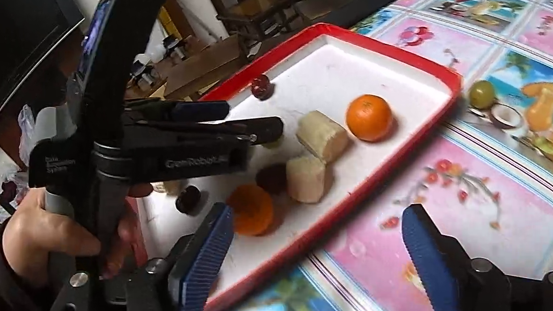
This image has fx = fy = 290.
Query: When the wrist drifts left in the image from above the orange near (370, 114), is it going toward or away from the dark fruit near (186, 201)?
Result: toward
Query: Which direction should a lid resting on the dark fruit near (186, 201) be shifted in the image to cover the orange near (370, 114) instead, right or left?
Result: right
